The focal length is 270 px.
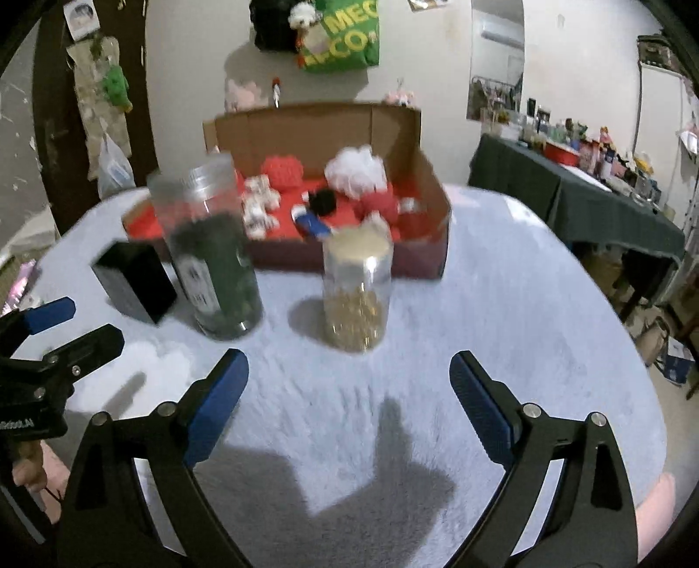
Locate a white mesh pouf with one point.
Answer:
(356, 171)

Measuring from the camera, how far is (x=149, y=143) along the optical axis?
114.4cm

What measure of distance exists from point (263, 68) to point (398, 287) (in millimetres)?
1328

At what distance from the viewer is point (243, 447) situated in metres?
0.13

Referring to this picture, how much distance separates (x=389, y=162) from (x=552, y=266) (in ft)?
0.97

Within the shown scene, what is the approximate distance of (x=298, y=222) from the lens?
302 millimetres

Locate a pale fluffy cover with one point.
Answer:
[503, 306]

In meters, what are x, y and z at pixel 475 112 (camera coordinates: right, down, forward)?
(0.620, -0.804, 1.018)

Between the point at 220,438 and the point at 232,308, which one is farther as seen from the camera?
the point at 232,308

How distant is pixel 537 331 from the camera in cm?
19.0

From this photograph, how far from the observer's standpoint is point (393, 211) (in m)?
0.30

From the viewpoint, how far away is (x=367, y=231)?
160mm

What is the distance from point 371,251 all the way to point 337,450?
0.369ft

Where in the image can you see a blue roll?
(313, 225)

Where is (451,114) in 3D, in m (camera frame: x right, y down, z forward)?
(0.499, -0.783, 1.048)

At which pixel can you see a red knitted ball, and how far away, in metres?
(282, 171), 0.370 metres

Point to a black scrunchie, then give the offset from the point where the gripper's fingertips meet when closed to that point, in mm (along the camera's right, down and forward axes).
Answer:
(323, 202), offset (-30, -131, 194)

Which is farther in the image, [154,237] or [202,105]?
[202,105]

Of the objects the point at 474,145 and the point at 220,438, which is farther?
the point at 474,145

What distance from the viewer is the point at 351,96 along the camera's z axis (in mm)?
1049

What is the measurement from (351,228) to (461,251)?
17.3cm

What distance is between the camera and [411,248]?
8.40 inches
